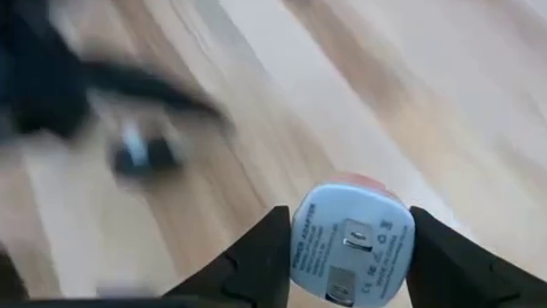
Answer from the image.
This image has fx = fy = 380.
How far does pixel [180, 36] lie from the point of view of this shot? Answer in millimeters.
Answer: About 348 millimeters from the camera.
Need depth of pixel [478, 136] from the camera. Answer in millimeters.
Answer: The depth is 233 millimeters.
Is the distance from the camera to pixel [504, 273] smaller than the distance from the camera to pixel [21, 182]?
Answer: yes
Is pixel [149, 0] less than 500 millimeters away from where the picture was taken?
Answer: yes
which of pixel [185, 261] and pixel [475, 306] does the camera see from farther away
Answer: Pixel [185, 261] is farther.
